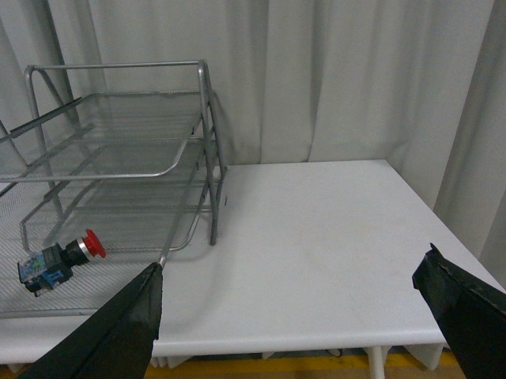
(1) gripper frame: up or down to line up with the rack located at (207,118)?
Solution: down
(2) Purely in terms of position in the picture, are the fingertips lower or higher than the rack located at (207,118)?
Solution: lower
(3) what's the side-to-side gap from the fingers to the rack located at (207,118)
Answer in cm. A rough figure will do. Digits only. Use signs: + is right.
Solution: -8
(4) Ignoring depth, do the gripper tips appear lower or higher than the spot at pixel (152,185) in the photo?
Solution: lower
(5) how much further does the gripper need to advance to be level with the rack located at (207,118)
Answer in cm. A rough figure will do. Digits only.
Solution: 43
